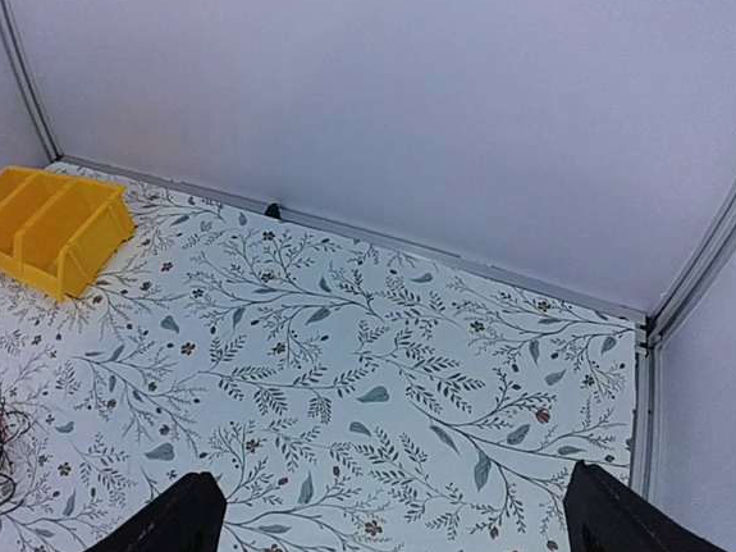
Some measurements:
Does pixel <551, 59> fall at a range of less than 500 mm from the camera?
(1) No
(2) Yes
(2)

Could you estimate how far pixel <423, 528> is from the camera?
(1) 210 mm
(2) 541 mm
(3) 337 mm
(3)

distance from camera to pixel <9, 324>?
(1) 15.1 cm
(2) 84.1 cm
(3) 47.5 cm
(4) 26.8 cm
(3)

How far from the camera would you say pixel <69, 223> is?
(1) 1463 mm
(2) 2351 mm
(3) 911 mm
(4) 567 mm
(4)

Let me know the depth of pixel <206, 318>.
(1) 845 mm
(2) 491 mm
(2)

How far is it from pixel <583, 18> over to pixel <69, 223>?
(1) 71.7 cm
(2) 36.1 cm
(1)

